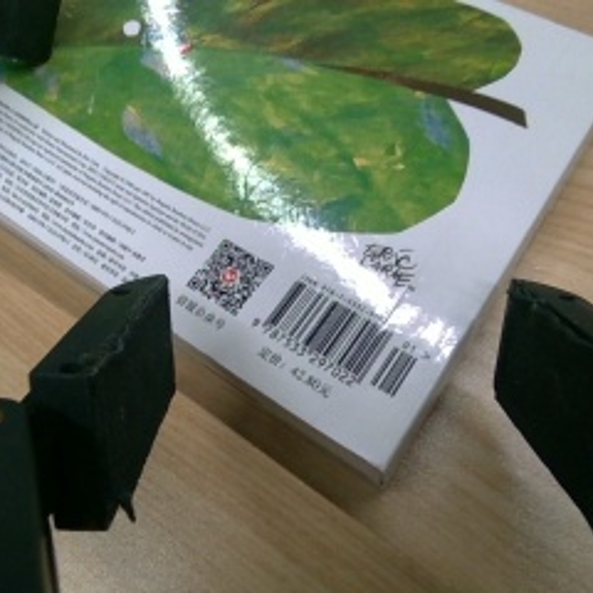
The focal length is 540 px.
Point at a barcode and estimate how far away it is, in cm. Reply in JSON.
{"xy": [312, 319], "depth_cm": 11.6}
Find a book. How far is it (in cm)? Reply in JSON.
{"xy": [297, 154], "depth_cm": 13.5}
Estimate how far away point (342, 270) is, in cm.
12.0
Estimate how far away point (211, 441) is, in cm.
11.9
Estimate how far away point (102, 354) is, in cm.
6.8
